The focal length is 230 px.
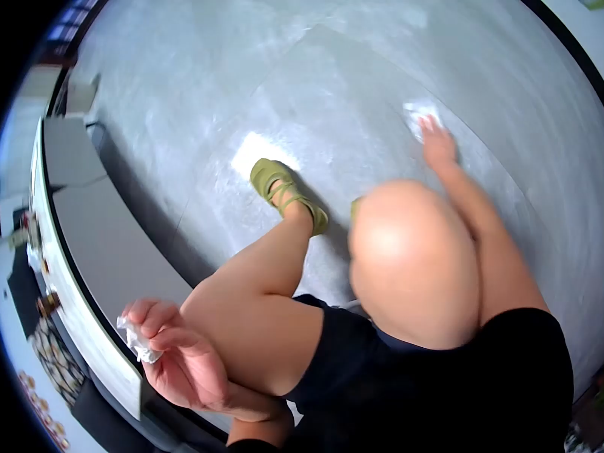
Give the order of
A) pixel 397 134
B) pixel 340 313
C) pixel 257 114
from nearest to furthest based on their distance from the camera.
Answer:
1. pixel 340 313
2. pixel 397 134
3. pixel 257 114

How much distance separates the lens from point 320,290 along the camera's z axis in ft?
2.171

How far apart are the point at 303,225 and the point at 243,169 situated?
28.0 cm

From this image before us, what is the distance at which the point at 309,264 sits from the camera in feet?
2.114

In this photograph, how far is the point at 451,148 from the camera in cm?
40.1

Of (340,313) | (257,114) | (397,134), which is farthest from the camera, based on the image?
(257,114)

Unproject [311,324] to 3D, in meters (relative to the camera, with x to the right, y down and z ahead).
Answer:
(0.009, 0.130, 0.288)

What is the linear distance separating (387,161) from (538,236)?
56.2 centimetres

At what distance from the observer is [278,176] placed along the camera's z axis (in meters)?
0.557

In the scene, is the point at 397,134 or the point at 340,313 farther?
the point at 397,134

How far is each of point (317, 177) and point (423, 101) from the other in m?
0.348

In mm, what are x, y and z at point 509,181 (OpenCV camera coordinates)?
(575, -139, 447)

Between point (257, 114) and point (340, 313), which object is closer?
point (340, 313)

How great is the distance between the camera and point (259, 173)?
22.18 inches

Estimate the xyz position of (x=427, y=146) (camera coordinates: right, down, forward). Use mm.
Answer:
(271, -182, 436)

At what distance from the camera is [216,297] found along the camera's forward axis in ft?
0.811

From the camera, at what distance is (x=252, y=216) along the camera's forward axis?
0.655 meters

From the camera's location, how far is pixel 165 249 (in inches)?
30.45

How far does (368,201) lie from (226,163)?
560mm

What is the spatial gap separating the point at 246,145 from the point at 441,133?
520 millimetres

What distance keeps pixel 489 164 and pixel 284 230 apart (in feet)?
1.852

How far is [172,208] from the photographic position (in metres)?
0.732
